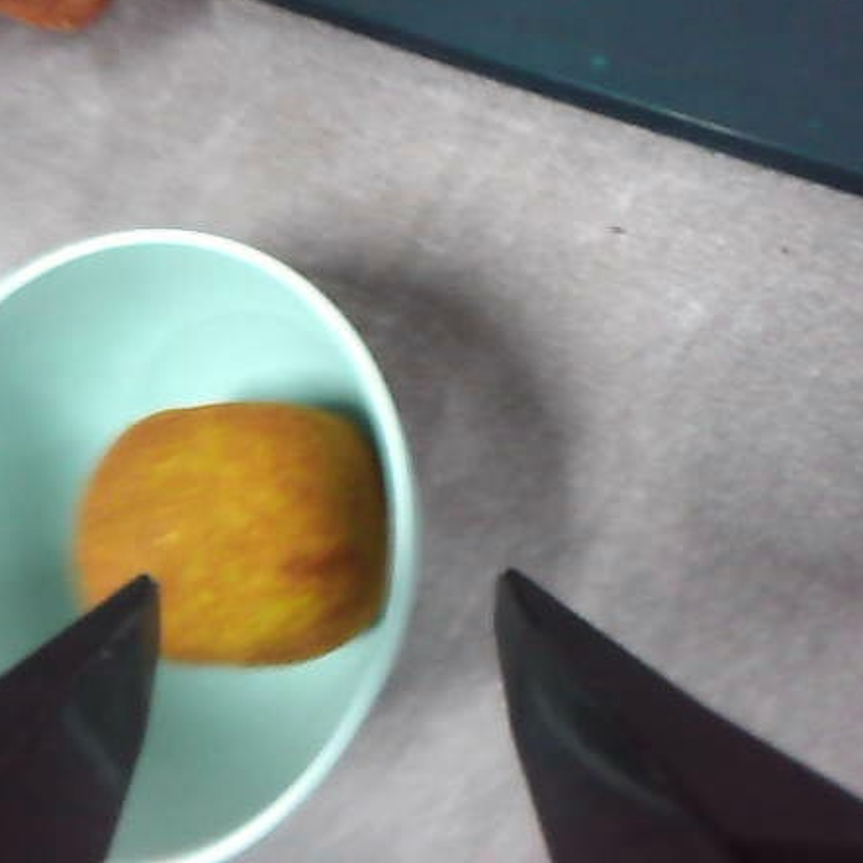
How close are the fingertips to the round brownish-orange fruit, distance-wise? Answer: 4.8cm
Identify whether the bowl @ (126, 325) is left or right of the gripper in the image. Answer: Left
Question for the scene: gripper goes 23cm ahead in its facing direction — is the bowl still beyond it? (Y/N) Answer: N
